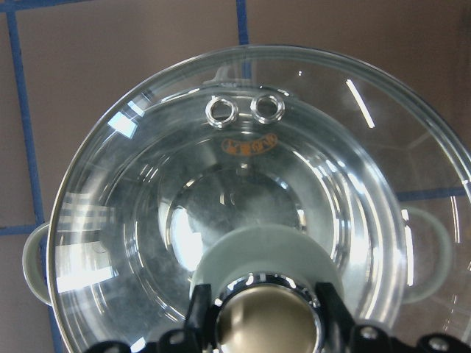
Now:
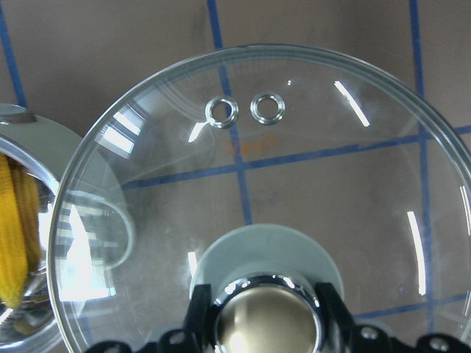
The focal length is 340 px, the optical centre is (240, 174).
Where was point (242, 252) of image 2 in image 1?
moved
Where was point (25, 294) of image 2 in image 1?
hidden
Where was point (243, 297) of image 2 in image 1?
moved
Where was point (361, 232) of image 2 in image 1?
out of view
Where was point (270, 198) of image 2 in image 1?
out of view
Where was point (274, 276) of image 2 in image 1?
moved
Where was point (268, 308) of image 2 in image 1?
moved
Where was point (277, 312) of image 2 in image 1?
moved
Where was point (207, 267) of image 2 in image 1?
moved
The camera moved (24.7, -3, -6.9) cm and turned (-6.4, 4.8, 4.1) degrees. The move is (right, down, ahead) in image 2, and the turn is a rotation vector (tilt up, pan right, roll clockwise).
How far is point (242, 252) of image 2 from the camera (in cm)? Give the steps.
In image 1: it moved, so can't triangulate
Depth ≈ 16.1 cm
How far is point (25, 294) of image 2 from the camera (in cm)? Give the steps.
In image 1: hidden, so can't triangulate
Depth ≈ 37.6 cm
